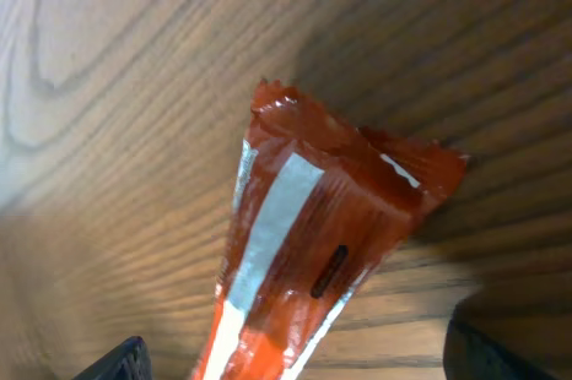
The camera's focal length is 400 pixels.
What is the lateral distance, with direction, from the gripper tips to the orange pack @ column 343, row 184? right: 1.1 cm
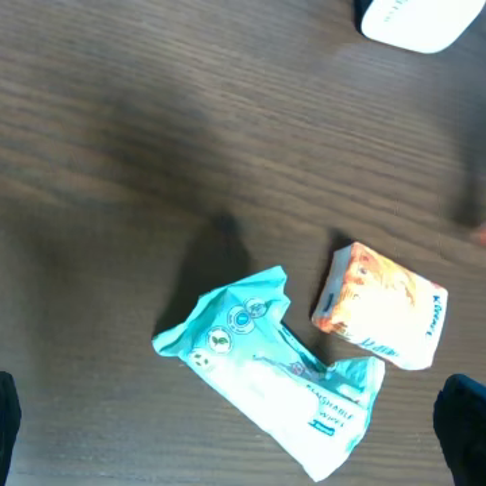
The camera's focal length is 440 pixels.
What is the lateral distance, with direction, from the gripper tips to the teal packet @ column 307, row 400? right: 4.0 cm
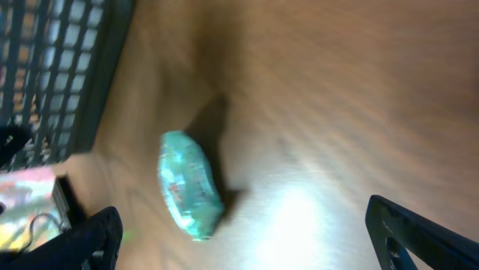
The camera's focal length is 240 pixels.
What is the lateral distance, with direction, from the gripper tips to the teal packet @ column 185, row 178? left: 5.2 cm
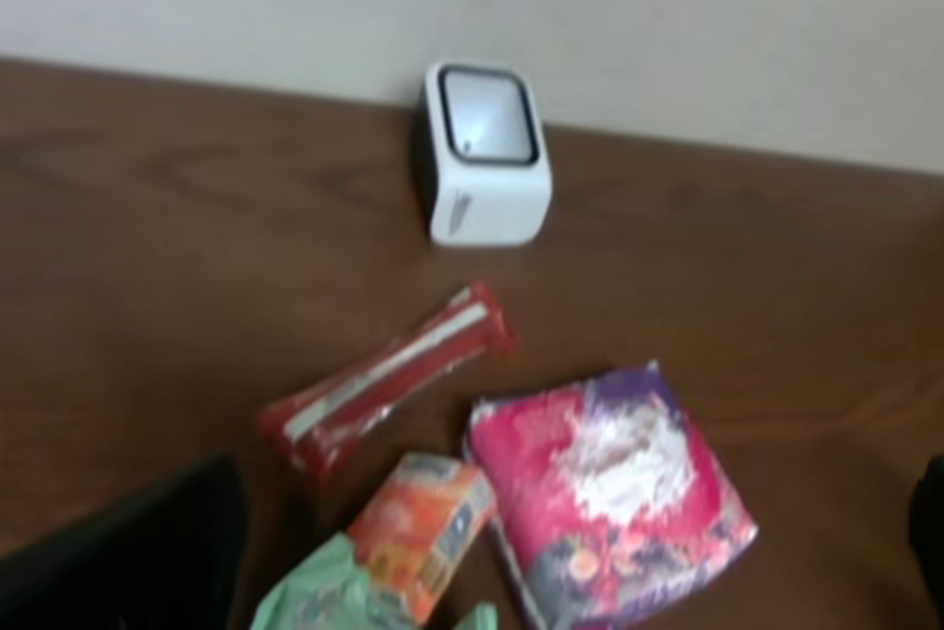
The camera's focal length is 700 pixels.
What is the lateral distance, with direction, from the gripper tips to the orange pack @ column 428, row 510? left: 7.0 cm
